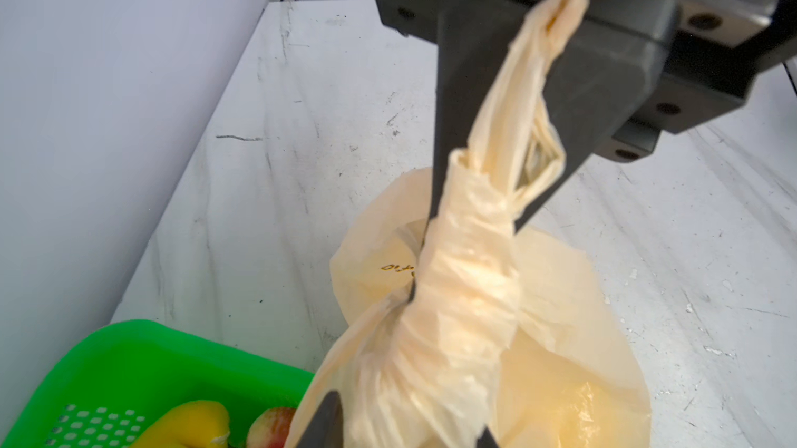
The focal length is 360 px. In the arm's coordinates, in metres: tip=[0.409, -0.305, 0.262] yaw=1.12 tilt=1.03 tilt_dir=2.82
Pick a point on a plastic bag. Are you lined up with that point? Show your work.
Plastic bag: at (434, 369)
Going straight down, the gripper lands at: (396, 416)
Error right in the image ≈ 0.014 m
Error up in the image ≈ 0.005 m
Image right, in the arm's axes = (cos(yaw), sin(yaw)) = (cos(1.12), sin(1.12)) = (0.436, 0.900)
Image up, in the arm's axes = (-sin(yaw), cos(yaw)) = (-0.900, 0.436)
Move = error right × image right + error up × image up = 0.014 × (0.436, 0.900) + 0.005 × (-0.900, 0.436) = (0.002, 0.015) m
Goal = tip + move = (0.409, -0.305) + (0.002, 0.015) = (0.411, -0.290) m
Length of the move = √(0.002² + 0.015²) = 0.015 m
Lined up (within 0.02 m)? 0.015 < 0.02, so yes
